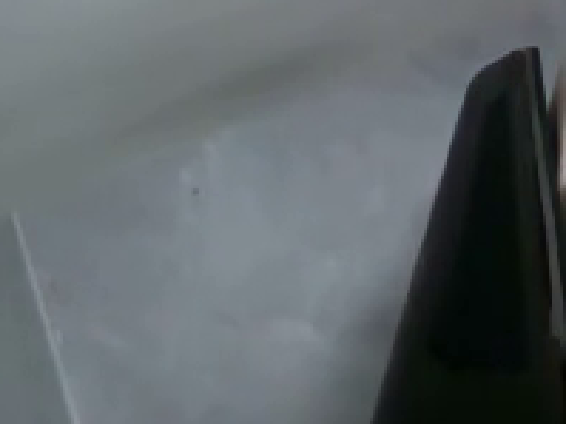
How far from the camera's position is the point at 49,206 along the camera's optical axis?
0.762 metres

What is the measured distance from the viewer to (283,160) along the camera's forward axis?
726 mm

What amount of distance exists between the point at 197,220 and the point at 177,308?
67mm

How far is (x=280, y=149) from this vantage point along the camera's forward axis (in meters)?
0.726

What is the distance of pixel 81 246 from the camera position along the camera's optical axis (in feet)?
2.477

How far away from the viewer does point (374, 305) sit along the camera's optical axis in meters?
0.707

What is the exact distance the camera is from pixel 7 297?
0.729m

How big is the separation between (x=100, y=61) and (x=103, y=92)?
4.6cm

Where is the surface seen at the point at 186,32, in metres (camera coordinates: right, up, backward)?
(-0.043, 0.083, -0.443)

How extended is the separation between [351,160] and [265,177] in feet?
0.216

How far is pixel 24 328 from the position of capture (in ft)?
2.408

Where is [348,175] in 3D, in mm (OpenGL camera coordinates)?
(51, 28, -714)

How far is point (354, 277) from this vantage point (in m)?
0.710

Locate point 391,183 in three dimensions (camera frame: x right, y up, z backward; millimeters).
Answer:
(83, 22, -708)

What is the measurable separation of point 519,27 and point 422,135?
11.3 centimetres

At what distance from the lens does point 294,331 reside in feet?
2.358

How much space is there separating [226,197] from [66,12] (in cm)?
36.1

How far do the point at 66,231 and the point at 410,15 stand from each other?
35.3cm
